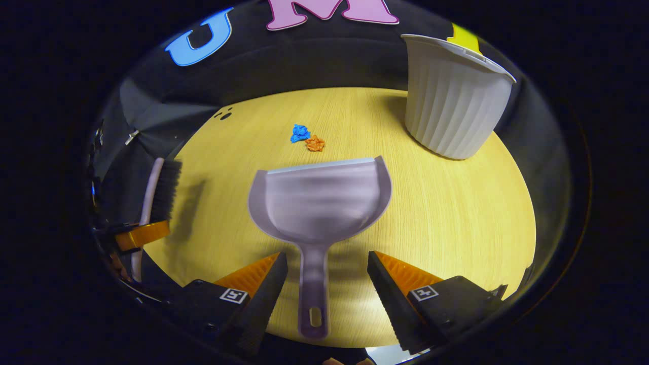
The distance between the camera and the lilac dustpan at <319, 203> comes out to 23 centimetres.
Measured from the camera, the farther of the ribbed white garbage bin at <451, 112> and the single yellow wood-grain desktop at <456, 213> is the single yellow wood-grain desktop.
The camera is separated from the point at <422, 109> by 20 centimetres.
The camera sees the point at <382, 297> at a depth of 9 centimetres.
Between the point at <337, 193> and the point at <328, 109>, the one closer to the camera is the point at <337, 193>.
In this photo, of the point at <242, 121> and the point at <363, 127>, the more distant one is the point at <242, 121>.
A straight line from the ribbed white garbage bin at <451, 112> to the point at <382, 297> would be 27 centimetres long.
